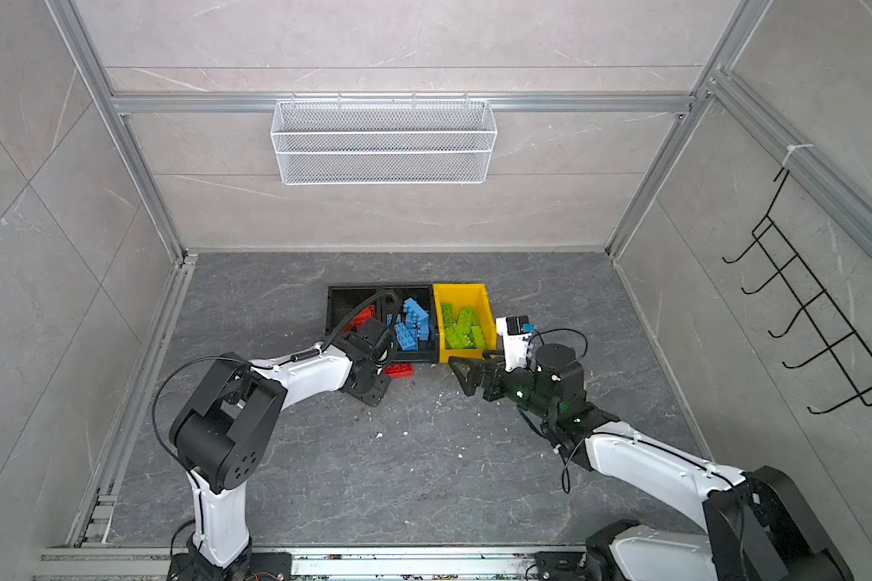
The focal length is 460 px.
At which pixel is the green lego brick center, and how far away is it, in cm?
(458, 335), 103.4 cm
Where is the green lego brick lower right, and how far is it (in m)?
(479, 336), 1.019 m
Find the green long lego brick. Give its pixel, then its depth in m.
(466, 316), 1.055 m
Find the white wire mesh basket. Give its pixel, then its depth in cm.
(313, 147), 90.3 cm
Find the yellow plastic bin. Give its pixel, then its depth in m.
(476, 297), 1.073 m
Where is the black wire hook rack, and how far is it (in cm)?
(871, 383), 59.4 cm
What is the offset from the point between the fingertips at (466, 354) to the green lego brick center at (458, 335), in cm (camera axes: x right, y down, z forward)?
1.6, -1.8, 17.5
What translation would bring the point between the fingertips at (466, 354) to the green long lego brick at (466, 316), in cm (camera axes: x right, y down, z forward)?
3.9, -6.1, 19.6
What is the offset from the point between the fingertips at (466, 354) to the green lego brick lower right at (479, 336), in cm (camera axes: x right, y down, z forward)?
6.0, -1.8, 16.0
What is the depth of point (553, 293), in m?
1.15
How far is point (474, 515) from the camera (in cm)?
81.8
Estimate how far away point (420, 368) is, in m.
1.00
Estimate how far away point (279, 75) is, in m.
0.90
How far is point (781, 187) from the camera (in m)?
0.75
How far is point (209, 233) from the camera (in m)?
1.24
